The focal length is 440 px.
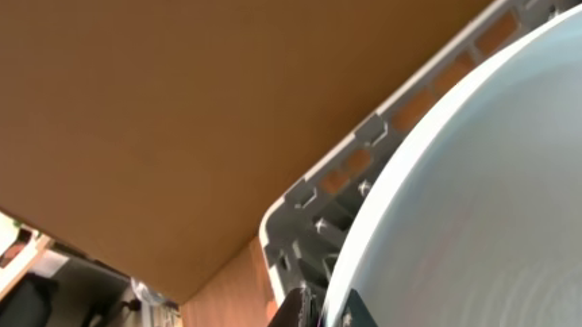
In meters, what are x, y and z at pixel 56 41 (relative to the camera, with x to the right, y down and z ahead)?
(-0.232, -0.121, 0.450)

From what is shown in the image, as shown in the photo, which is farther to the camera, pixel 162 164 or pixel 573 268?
pixel 162 164

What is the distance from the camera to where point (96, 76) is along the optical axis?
47.6cm

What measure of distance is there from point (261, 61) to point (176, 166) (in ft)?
0.549

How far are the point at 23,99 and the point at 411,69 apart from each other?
1.446ft

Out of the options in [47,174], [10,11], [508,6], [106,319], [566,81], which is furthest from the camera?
[106,319]

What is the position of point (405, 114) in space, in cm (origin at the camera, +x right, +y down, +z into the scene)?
(11.1, -4.7, 41.3)

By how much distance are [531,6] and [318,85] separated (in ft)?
0.812

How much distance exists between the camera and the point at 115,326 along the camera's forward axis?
2800 mm

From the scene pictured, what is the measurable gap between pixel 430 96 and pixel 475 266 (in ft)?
0.999

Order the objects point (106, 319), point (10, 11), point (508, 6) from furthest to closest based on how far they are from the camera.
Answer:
point (106, 319) > point (10, 11) > point (508, 6)

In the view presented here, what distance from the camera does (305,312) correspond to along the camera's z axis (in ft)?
0.266

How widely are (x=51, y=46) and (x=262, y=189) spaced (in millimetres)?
290

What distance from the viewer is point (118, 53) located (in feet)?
1.535

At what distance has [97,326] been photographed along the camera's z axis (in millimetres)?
2691

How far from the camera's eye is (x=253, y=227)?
0.628m

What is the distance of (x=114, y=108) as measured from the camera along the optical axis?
19.60 inches

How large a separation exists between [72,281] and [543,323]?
111.23 inches

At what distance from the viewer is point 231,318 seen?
56.5cm

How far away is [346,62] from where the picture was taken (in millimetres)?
526

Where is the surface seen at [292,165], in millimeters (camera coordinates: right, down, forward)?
(3, 2, 587)

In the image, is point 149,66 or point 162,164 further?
point 162,164
